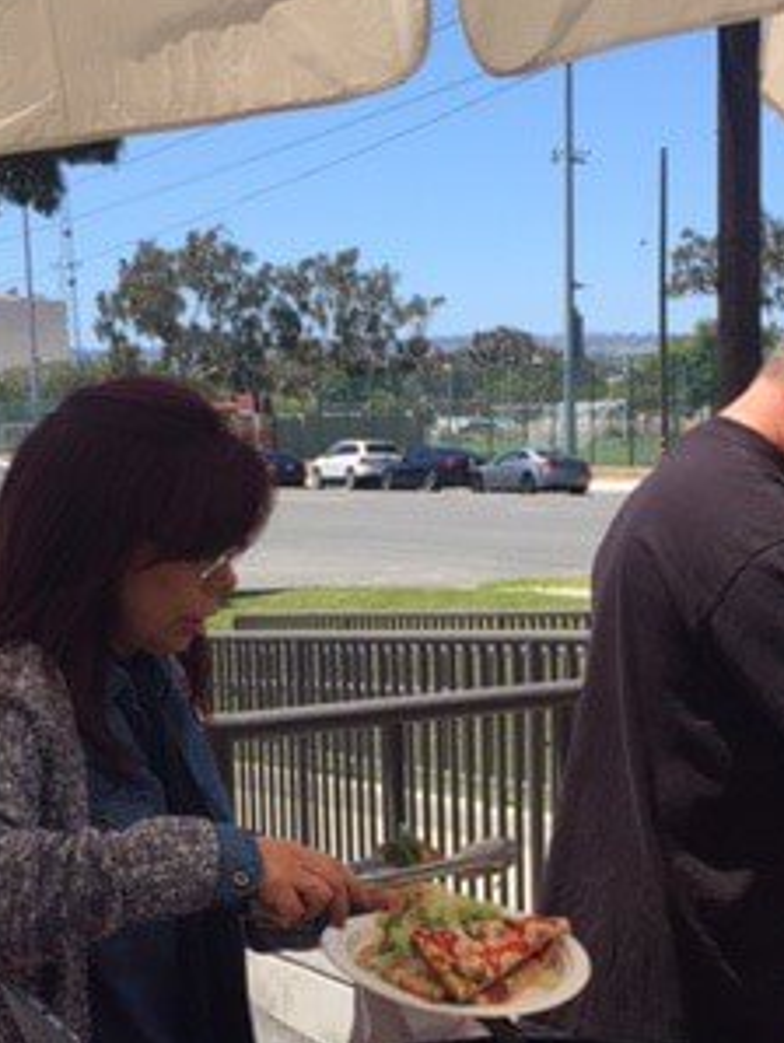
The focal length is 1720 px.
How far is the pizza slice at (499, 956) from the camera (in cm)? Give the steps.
Edge pixels: (412, 952), (567, 937)
Real size ≈ 20.4 cm
Size in pixels = √((567 - 412)² + (952 - 937)²) = 156 px
Distance from the camera = focal length · real size / size in pixels = 1720 · 20.4 / 156 = 224.9 cm
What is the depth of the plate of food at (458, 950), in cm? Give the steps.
Edge pixels: (346, 925), (582, 992)
Real size ≈ 32.6 cm
Size in pixels = √((582 - 346)² + (992 - 925)²) = 245 px
Distance from the camera = focal length · real size / size in pixels = 1720 · 32.6 / 245 = 228.9 cm
